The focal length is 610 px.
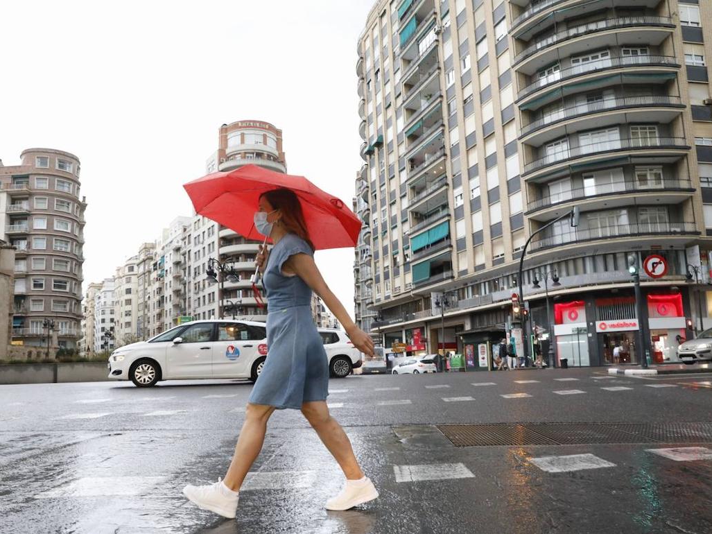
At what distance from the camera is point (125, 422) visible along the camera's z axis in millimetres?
7195

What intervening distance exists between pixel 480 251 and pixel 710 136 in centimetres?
1667

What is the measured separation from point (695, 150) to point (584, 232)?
29.4ft

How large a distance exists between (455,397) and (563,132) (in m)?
34.6

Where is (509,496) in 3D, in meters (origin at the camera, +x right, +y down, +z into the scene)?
(0.82, 1.22, 3.27)

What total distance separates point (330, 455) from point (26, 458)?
240cm

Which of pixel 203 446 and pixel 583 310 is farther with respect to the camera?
pixel 583 310

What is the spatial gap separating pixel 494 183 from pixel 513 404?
125 ft

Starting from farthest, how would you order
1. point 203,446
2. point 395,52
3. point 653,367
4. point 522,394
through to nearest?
1. point 395,52
2. point 653,367
3. point 522,394
4. point 203,446

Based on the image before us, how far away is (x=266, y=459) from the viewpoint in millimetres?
4669

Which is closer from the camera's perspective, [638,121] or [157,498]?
[157,498]

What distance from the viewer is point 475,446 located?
4999mm

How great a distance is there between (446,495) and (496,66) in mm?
45869

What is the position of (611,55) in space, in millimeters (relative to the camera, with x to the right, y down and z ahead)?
(16641, -13780, 40351)

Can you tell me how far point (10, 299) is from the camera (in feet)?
191

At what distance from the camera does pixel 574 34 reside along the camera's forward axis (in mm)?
39762

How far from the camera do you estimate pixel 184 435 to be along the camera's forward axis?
606 centimetres

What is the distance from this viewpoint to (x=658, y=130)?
40.4m

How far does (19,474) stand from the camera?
4.11 m

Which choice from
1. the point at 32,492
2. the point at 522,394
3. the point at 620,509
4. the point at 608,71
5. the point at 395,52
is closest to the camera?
the point at 620,509

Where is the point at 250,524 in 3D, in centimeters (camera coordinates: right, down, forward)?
(-49, 121, 286)

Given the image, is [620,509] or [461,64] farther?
[461,64]

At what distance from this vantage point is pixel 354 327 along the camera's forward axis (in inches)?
128
